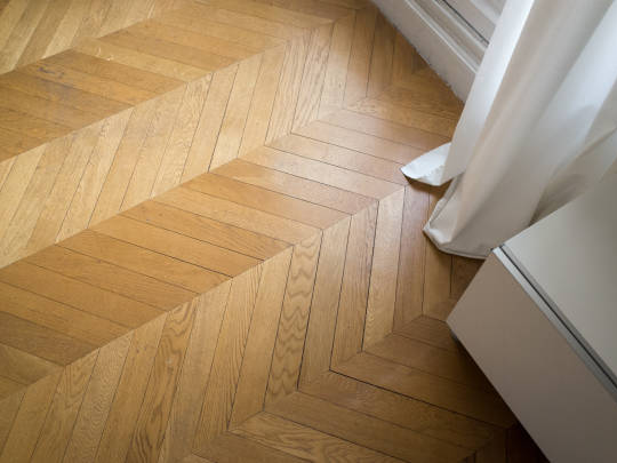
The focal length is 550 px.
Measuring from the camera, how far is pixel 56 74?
5.95ft

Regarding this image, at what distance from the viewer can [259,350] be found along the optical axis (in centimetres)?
137

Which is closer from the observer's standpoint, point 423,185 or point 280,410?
point 280,410

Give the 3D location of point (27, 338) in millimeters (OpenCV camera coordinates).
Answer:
(-699, 268, 1386)

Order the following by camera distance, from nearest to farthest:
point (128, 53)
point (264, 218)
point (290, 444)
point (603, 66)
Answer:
point (603, 66) < point (290, 444) < point (264, 218) < point (128, 53)

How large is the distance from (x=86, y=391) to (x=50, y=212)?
53 cm

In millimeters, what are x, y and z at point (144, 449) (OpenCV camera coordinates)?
(-374, 498, 1261)

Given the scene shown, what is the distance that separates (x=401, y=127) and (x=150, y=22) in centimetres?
97

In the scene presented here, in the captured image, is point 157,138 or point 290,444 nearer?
point 290,444

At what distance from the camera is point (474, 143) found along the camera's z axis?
4.62 feet

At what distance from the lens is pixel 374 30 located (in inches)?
75.1

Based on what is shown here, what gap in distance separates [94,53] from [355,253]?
113 cm

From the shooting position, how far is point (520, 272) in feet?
3.11

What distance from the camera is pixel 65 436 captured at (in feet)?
4.18

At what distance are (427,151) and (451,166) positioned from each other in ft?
0.60

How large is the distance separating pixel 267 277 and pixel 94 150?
2.23 feet

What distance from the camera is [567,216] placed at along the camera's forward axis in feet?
3.19

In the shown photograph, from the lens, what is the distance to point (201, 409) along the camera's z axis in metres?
1.30

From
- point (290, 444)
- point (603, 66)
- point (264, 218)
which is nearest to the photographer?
point (603, 66)

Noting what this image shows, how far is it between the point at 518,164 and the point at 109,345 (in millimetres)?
1066

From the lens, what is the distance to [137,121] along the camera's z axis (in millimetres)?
1719

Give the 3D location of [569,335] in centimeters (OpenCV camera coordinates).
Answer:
(43, 17, 90)

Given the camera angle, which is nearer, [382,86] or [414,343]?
[414,343]
